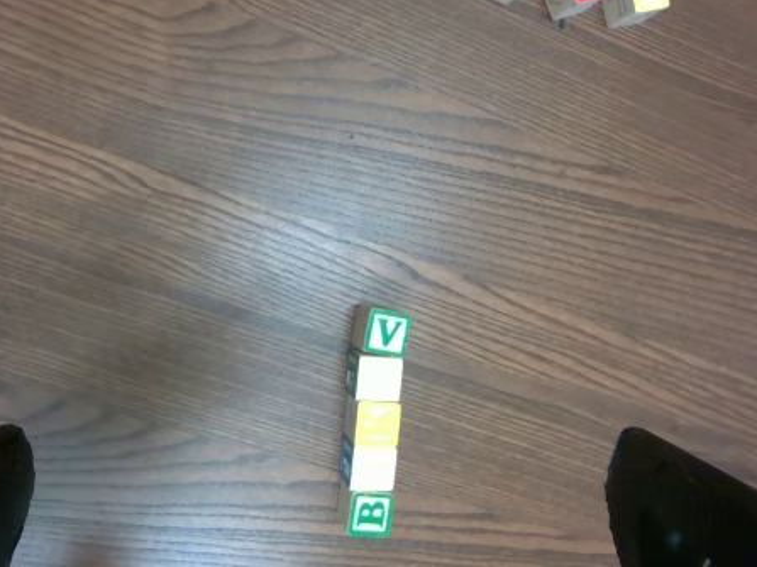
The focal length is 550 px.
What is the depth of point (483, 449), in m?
0.413
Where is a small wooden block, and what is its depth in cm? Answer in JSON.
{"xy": [375, 373], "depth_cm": 36.5}
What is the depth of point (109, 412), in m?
0.363
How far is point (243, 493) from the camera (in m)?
0.380
